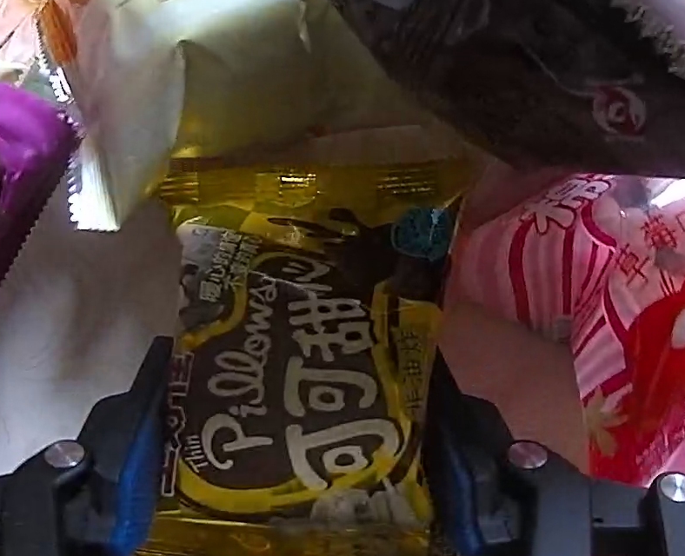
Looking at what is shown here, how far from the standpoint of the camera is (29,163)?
112 millimetres

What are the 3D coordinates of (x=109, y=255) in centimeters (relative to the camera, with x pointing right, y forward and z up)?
(-7.4, 15.9, 0.6)

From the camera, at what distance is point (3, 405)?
5.53 inches

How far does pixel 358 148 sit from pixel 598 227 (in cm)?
7.3

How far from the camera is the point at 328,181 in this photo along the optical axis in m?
0.13

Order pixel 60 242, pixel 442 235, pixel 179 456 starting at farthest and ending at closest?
pixel 60 242 > pixel 442 235 > pixel 179 456

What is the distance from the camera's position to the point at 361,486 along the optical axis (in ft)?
0.27

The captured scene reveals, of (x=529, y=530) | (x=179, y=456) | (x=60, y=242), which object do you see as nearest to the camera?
(x=529, y=530)

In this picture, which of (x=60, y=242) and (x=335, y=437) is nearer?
(x=335, y=437)

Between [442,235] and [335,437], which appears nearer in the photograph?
[335,437]

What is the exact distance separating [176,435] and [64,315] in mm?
87

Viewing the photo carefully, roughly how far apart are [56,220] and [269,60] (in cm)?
9.4

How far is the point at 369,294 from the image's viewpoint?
0.10 m

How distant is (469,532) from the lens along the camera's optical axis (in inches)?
2.79

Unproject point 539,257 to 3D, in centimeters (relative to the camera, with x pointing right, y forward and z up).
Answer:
(4.4, 11.3, 0.4)

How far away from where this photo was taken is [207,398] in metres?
0.09

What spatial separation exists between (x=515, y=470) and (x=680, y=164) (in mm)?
57

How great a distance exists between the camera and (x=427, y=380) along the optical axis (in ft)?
0.31

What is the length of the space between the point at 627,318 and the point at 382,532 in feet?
0.20

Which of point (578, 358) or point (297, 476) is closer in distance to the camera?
point (297, 476)

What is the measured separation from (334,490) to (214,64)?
10.1cm

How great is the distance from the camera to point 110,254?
0.16 meters

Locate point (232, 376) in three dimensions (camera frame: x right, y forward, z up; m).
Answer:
(-0.020, 0.095, -0.018)
